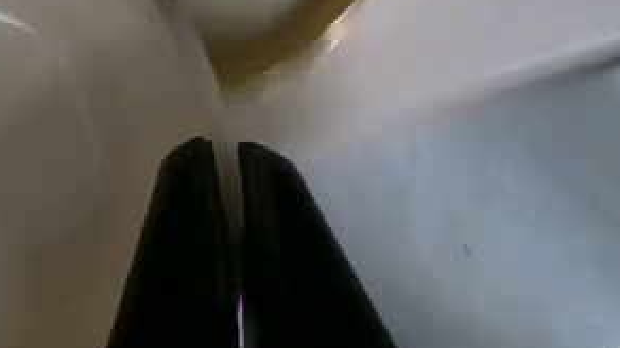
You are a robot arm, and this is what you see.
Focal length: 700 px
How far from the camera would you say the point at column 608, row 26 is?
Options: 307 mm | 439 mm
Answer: 439 mm
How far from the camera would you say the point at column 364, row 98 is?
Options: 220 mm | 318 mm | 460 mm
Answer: 460 mm
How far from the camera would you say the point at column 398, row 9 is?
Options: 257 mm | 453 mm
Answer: 453 mm
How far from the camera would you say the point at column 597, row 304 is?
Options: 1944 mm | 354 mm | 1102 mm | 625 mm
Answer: 625 mm
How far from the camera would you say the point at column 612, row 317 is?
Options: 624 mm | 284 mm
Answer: 624 mm
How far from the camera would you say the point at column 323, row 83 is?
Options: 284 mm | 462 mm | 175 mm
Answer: 462 mm
